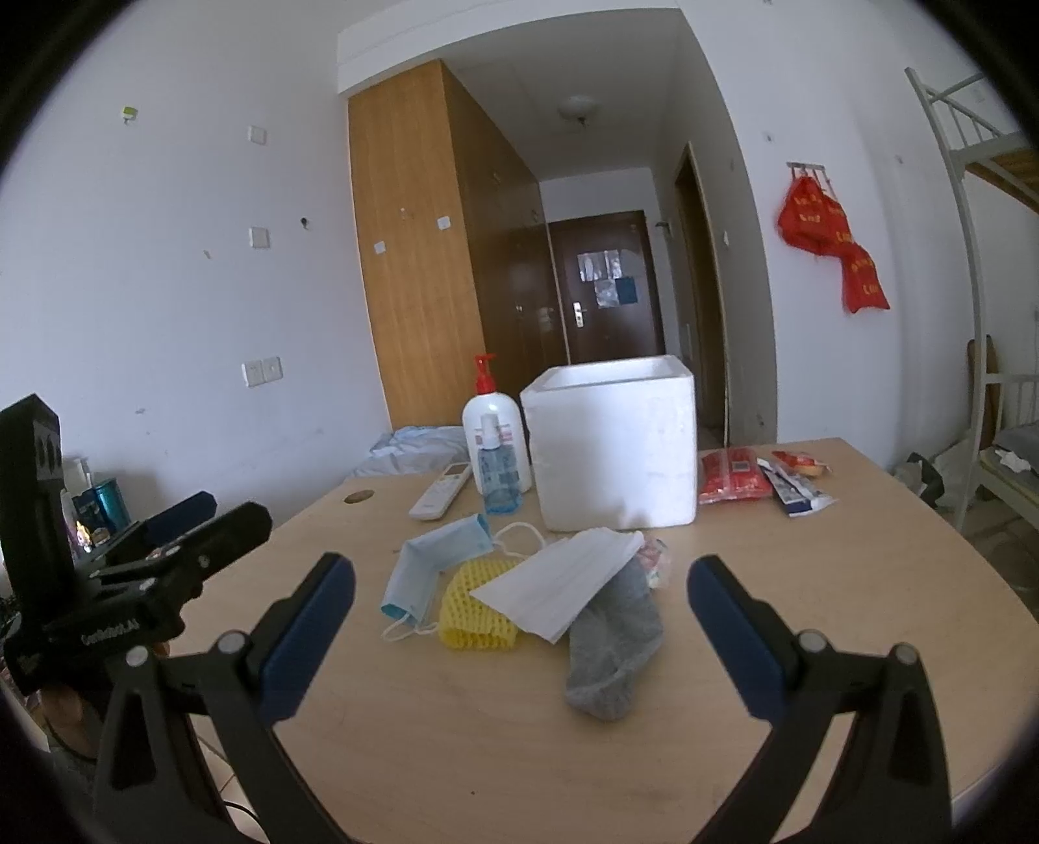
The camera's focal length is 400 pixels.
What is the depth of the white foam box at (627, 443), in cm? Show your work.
Actual size ≈ 17.0 cm
Edge pixels: (530, 452), (696, 438)
Size in pixels = √((696 − 530)² + (452 − 438)²) = 167 px
Distance from the camera = focal length × actual size ÷ size in pixels = 400 × 17.0 ÷ 167 = 40.7 cm
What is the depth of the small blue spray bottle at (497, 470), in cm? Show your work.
Actual size ≈ 12.9 cm
Edge pixels: (490, 414), (504, 513)
Size in pixels = √((504 − 490)² + (513 − 414)²) = 100 px
Distance from the camera = focal length × actual size ÷ size in pixels = 400 × 12.9 ÷ 100 = 51.6 cm
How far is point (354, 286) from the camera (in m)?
1.73
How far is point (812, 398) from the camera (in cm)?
136.6
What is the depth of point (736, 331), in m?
1.87
